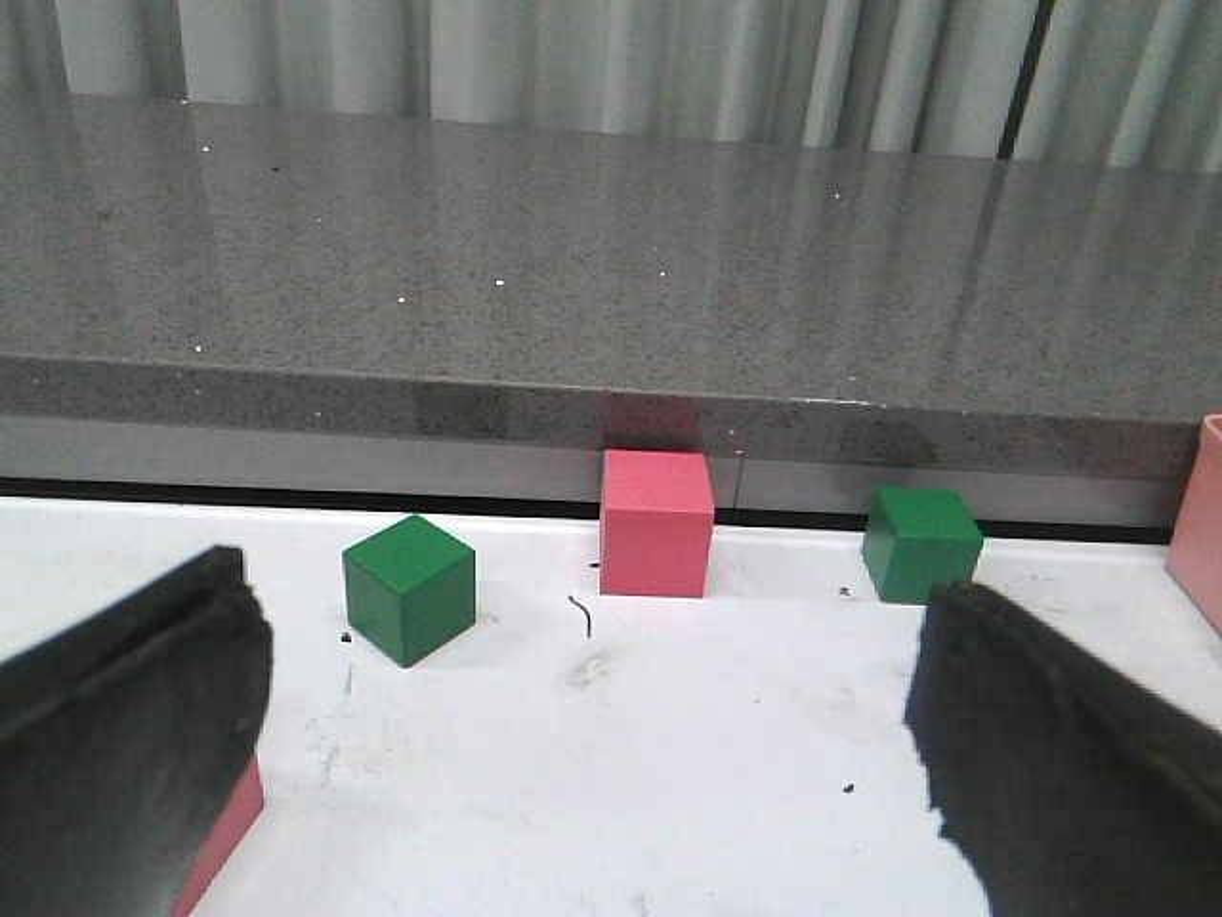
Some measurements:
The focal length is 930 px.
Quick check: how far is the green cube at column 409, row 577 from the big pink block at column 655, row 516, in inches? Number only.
5.2
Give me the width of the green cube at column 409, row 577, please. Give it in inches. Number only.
2.9
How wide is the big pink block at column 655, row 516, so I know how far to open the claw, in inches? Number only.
2.3
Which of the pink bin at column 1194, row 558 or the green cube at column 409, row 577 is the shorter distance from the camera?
green cube
